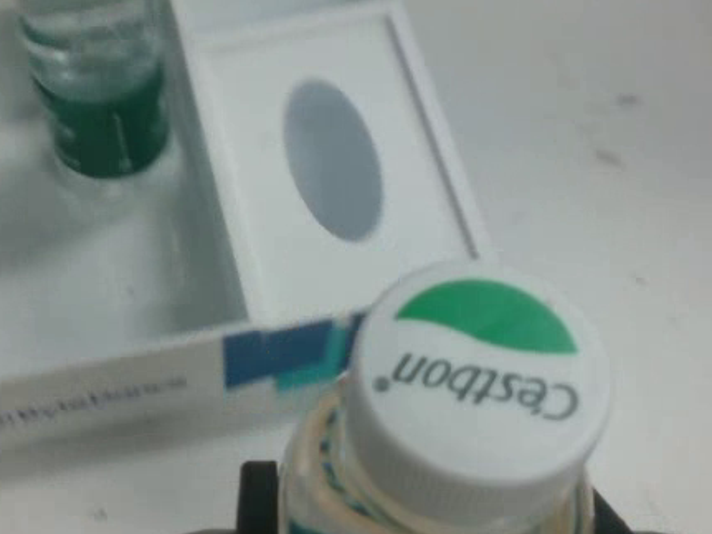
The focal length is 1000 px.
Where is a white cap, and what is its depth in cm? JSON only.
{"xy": [476, 395], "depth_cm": 12.8}
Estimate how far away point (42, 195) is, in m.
0.530
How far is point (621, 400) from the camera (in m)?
0.482
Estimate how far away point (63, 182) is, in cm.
53.4
